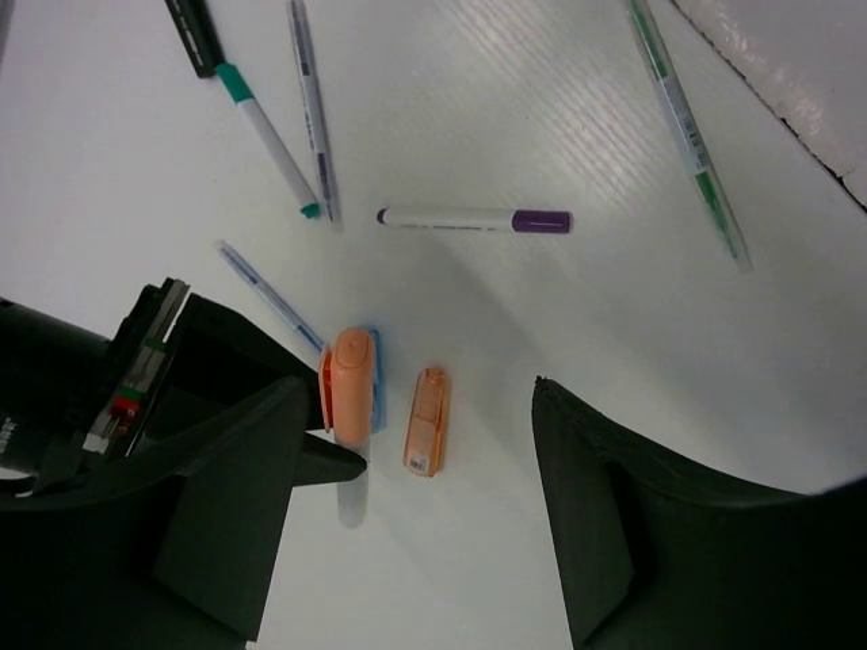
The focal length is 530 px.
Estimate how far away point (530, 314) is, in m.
0.323
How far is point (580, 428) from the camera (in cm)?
10.3
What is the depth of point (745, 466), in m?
0.290
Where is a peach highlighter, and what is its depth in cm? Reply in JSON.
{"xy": [351, 386], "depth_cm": 18.2}
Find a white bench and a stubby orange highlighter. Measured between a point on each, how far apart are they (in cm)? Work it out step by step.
White bench: at (474, 110), depth ≈ 30.2 cm
Stubby orange highlighter: at (426, 423), depth ≈ 37.1 cm
Gap across the image ≈ 19.3 cm
Depth gap = 37.1 − 30.2 = 6.9 cm
Straight-line distance = √(gap across the image² + depth gap²) = √(19.3² + 6.9²) = 20.5 cm
